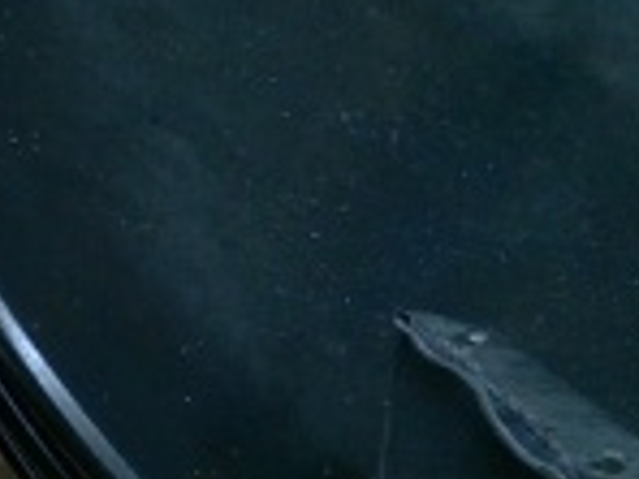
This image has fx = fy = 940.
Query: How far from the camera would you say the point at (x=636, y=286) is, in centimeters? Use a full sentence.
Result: The point at (x=636, y=286) is at a depth of 19.2 centimeters.
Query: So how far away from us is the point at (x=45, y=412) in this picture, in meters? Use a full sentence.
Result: The point at (x=45, y=412) sits 0.077 meters from the camera.
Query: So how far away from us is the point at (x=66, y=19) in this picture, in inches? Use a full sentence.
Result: The depth of the point at (x=66, y=19) is 5.7 inches.
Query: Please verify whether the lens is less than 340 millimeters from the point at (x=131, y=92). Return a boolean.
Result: true
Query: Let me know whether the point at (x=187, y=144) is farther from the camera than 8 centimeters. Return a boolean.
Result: true
